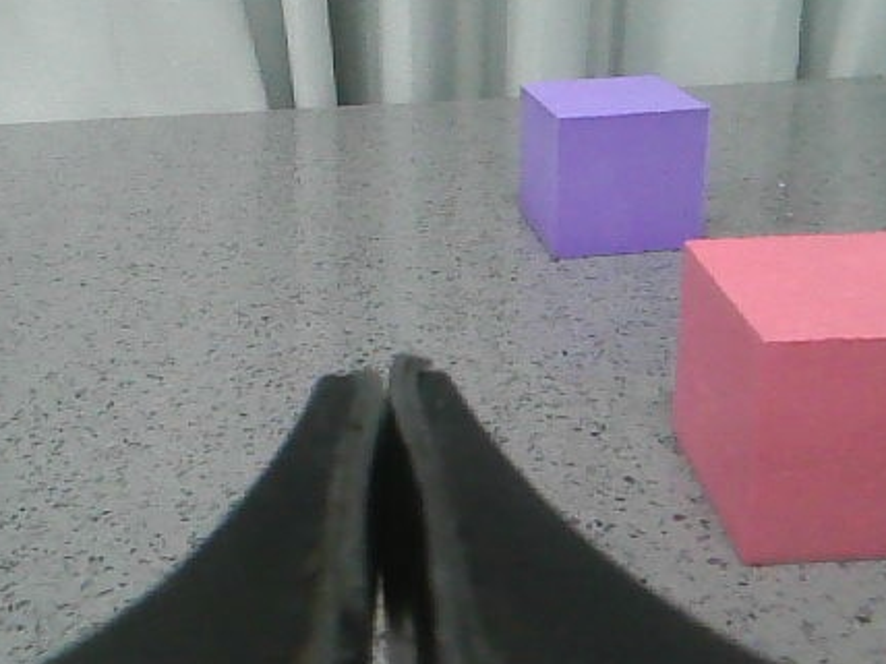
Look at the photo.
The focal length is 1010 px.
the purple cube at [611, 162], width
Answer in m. 0.080 m.
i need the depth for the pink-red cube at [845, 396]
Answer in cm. 22.4 cm.
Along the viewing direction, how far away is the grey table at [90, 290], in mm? 402 mm.
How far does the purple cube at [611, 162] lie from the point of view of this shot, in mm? 400 mm.
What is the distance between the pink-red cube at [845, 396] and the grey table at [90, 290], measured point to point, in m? 0.281 m.
